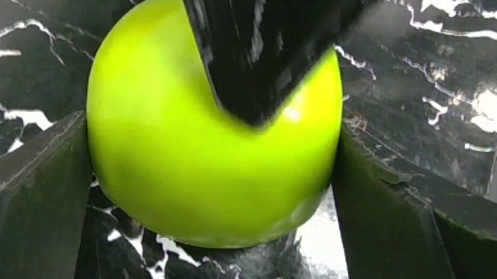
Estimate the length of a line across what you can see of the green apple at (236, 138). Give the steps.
Physical size ~ 6.9 cm
Edges: (89, 83), (330, 173)
Size in the image = sqrt((330 - 89)**2 + (173 - 83)**2) = 257 px
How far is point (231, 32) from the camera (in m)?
0.095
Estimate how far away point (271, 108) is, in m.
0.103
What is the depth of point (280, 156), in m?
0.121
